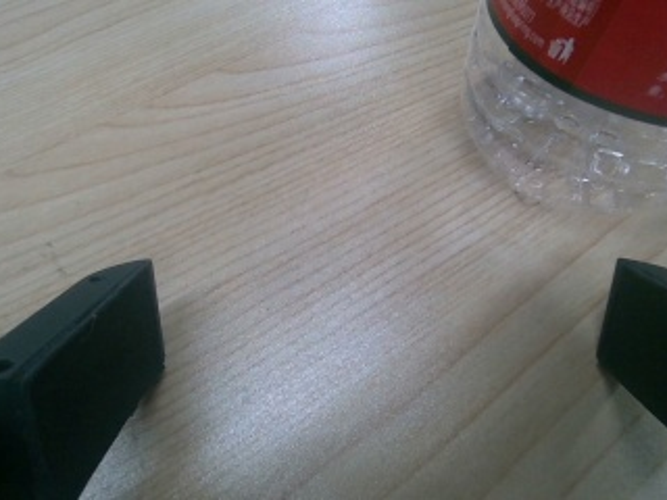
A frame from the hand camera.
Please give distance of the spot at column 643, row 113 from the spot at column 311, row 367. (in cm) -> 8.2
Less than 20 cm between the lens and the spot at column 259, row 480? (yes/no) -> Yes
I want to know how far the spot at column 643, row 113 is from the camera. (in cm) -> 8.2
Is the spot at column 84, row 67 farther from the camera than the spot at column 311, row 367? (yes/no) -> Yes
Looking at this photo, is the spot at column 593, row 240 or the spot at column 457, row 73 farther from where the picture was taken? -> spot at column 457, row 73
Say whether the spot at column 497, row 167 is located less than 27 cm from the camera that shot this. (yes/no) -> Yes
